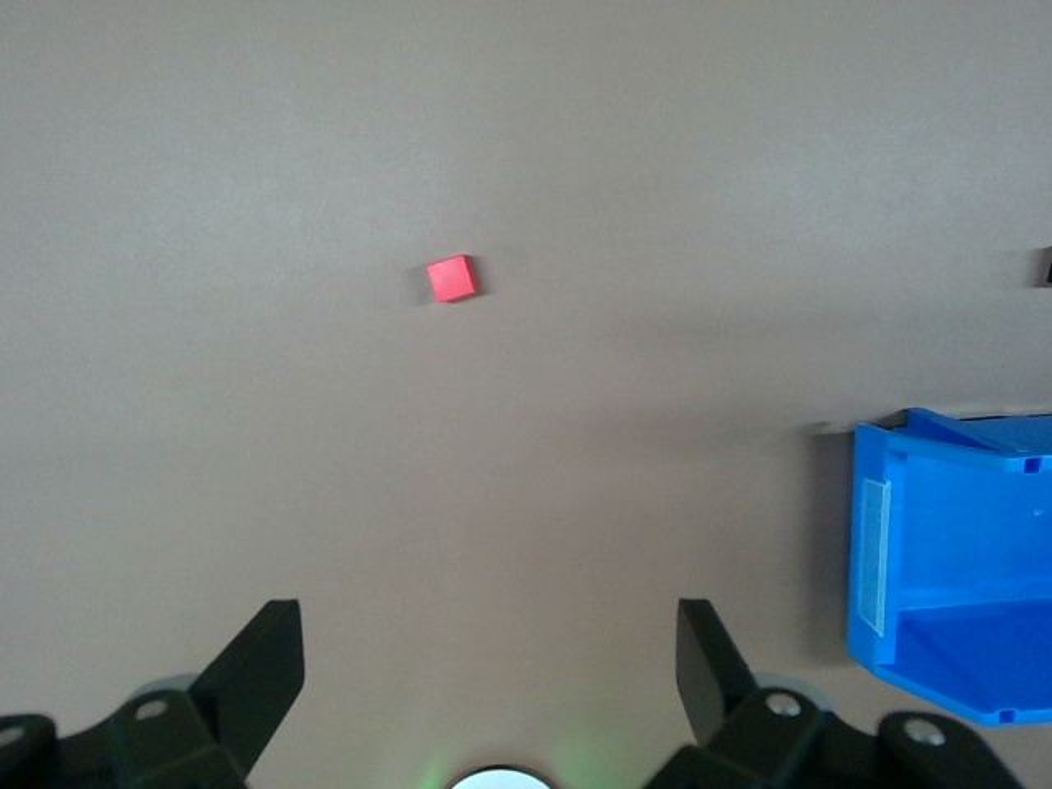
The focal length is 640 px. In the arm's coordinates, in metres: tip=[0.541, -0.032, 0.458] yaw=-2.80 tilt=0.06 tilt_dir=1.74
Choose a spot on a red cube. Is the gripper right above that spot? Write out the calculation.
Red cube: pixel (451, 275)
Where the gripper would land: (525, 397)
Error right in the image: about -0.063 m
Error up in the image: about 0.116 m
Image right, in the arm's axes = (cos(yaw), sin(yaw)) = (cos(-2.80), sin(-2.80)) = (-0.942, -0.335)
Image up, in the arm's axes = (-sin(yaw), cos(yaw)) = (0.335, -0.942)
Move = error right * image right + error up * image up = -0.063 * (-0.942, -0.335) + 0.116 * (0.335, -0.942) = (0.098, -0.088) m
Target = tip + move = (0.541, -0.032) + (0.098, -0.088) = (0.639, -0.120) m
Length of the move = sqrt(0.098^2 + (-0.088)^2) = 0.132 m
Lined up (within 0.02 m)? 0.132 >= 0.02, so no
